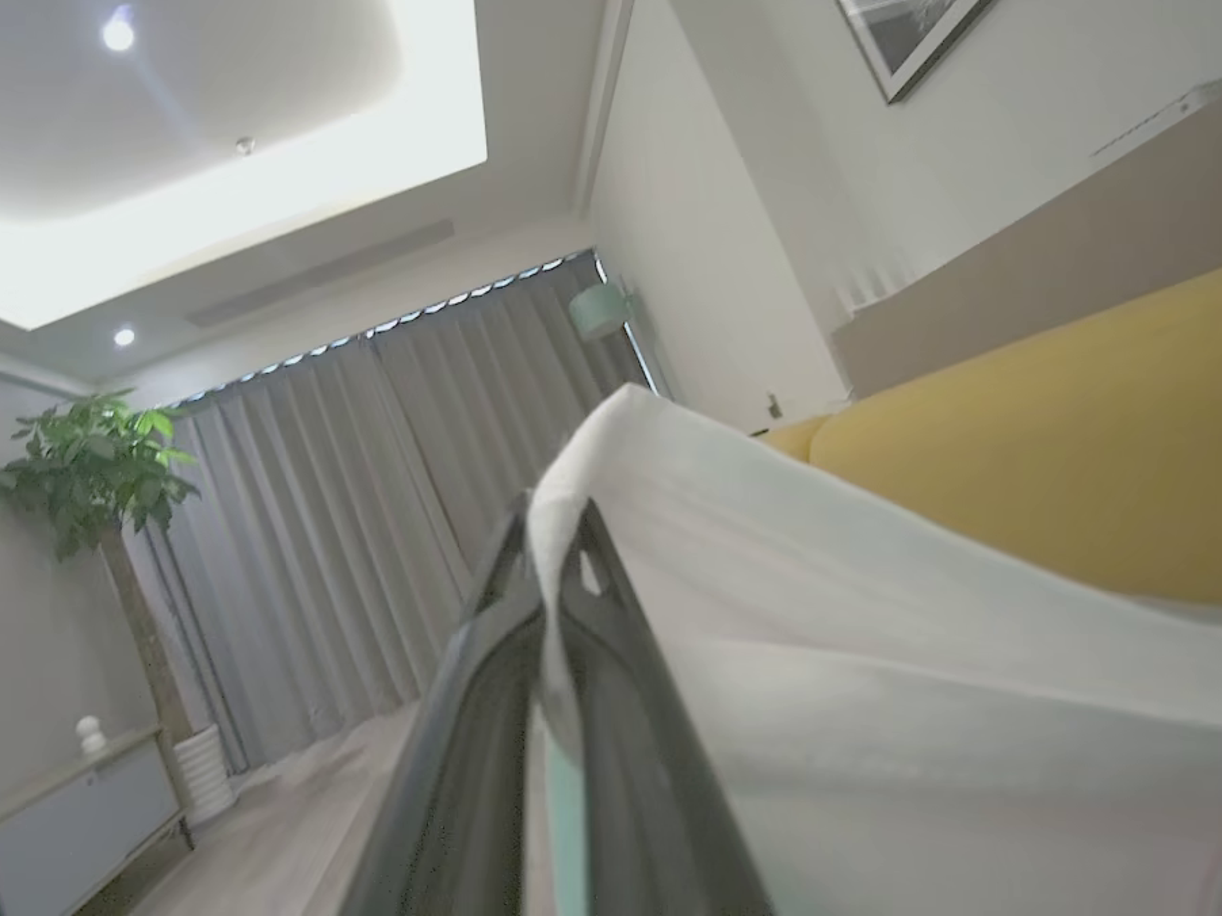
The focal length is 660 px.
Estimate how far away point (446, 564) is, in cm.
365.6
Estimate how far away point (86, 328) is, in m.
3.166
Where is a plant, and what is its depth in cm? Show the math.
Location: (91, 477)
Opposite edges: (62, 411), (100, 542)
Size in pixels = sqrt((100 - 62)**2 + (542 - 411)**2) = 136 px
Real size ~ 59.4 cm
Distance from the camera = focal length * real size / size in pixels = 660 * 59.4 / 136 = 288.3 cm
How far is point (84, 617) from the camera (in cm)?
288.1
